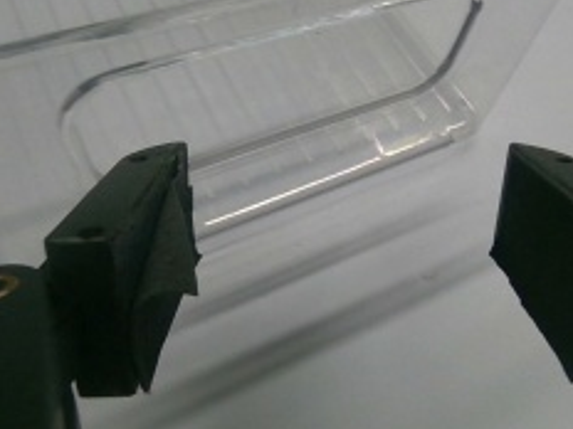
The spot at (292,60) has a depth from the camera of 18 cm.
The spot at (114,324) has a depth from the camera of 8 cm.
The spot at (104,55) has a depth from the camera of 8 cm.
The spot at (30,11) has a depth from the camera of 19 cm.
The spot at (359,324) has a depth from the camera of 14 cm.
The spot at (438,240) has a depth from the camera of 16 cm.
